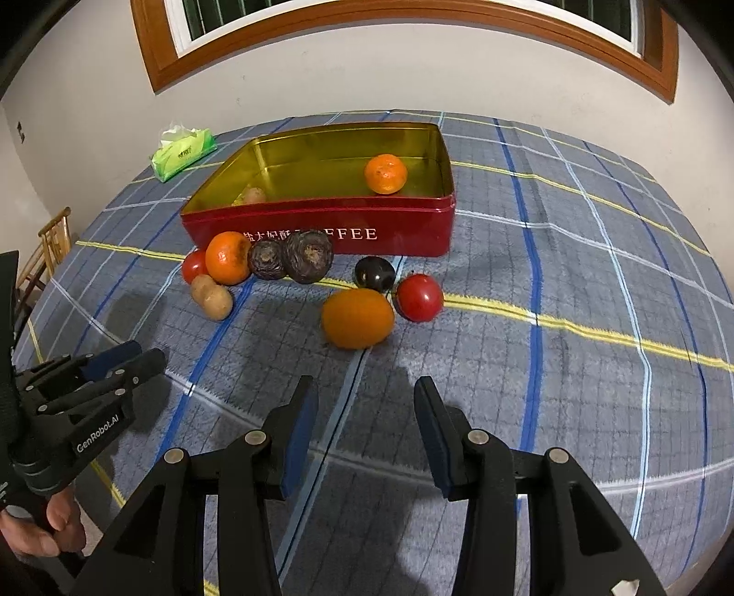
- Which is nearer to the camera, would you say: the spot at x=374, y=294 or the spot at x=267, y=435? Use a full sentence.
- Between the spot at x=374, y=294 and the spot at x=267, y=435, the one more in the foreground is the spot at x=267, y=435.
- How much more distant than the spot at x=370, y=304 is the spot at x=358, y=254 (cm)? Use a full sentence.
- The distance from the camera to the spot at x=358, y=254 minus the distance to the spot at x=370, y=304 comes out to 6.4 cm.
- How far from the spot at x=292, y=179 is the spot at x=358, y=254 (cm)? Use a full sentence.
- The actual distance between the spot at x=358, y=254 and the spot at x=292, y=179 is close to 16.6 cm.
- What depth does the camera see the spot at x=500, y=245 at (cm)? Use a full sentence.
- The z-distance from the camera to the spot at x=500, y=245 is 20.9 cm.
